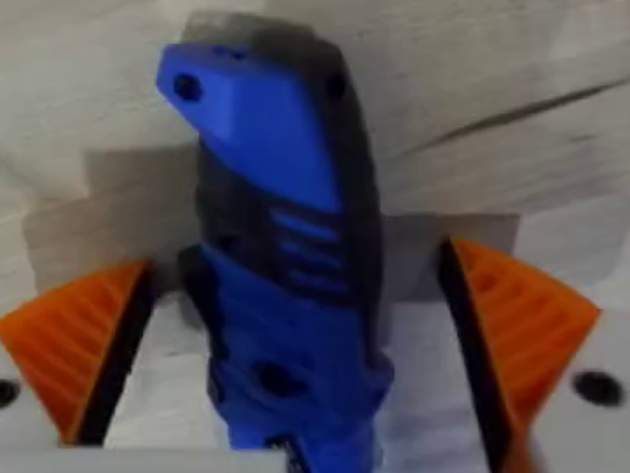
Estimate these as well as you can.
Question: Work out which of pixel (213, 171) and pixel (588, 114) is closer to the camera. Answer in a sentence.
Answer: Pixel (213, 171) is nearer the lens.

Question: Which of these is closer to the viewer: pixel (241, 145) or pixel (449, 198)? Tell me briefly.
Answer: Pixel (241, 145), by the look of it.

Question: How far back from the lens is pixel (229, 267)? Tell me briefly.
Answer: Roughly 18.2 centimeters.

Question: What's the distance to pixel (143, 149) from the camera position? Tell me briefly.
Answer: Around 18.0 centimeters.

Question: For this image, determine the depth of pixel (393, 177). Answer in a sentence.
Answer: The camera is 19.2 centimeters from pixel (393, 177).

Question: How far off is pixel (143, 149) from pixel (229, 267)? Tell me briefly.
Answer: About 4.2 centimeters, straight-line.

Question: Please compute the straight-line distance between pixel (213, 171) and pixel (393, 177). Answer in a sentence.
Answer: My estimate is 5.9 centimeters.

